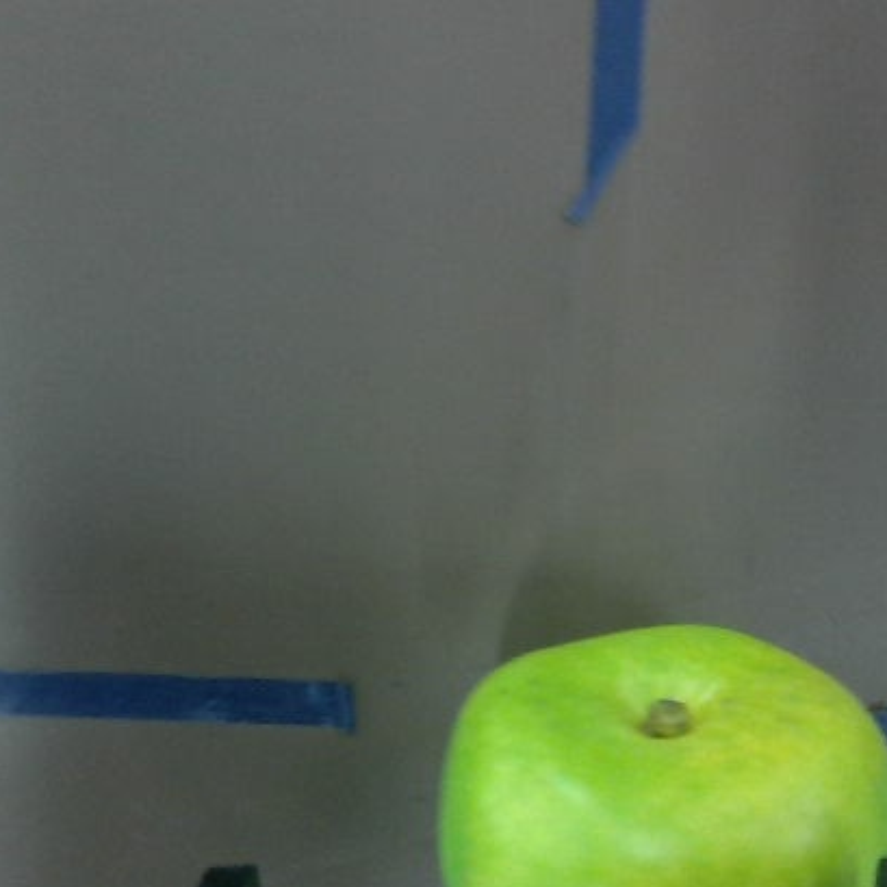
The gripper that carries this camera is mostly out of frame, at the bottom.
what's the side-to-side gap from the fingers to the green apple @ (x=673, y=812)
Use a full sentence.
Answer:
Measured left/right from the fingertips, the green apple @ (x=673, y=812) sits 1.6 centimeters to the right.
